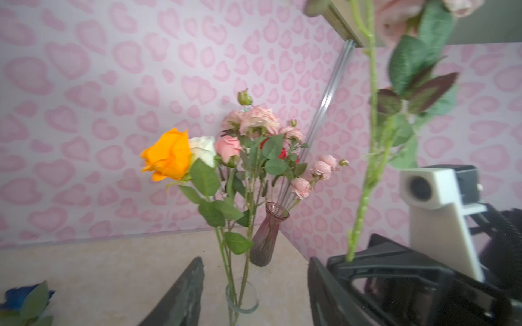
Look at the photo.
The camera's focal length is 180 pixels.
Q1. hmm, the pink peony at pixel 227,145... left of my hand or right?
A1. Going by the photo, left.

Q2. What advance is still needed to bring the fingertips level with the pink peony at pixel 227,145?
A2. Roughly 27.3 cm ahead of the tips.

